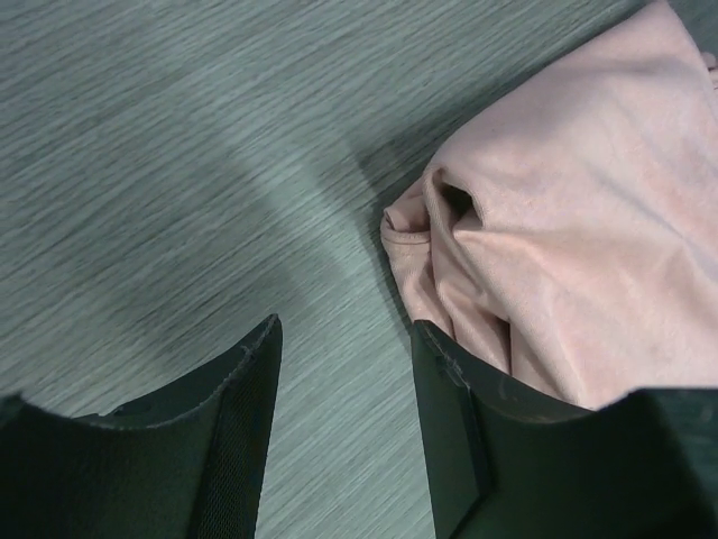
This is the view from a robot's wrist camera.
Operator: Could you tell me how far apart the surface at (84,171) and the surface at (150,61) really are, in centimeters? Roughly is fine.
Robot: 4 centimeters
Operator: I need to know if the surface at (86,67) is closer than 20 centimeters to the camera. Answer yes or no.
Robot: yes
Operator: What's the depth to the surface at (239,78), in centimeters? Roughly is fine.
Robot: 16 centimeters
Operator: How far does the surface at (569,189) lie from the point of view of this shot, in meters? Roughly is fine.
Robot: 0.17 meters
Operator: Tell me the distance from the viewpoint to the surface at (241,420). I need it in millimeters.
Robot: 92 millimeters
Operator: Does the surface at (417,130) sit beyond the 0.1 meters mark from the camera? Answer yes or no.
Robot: yes
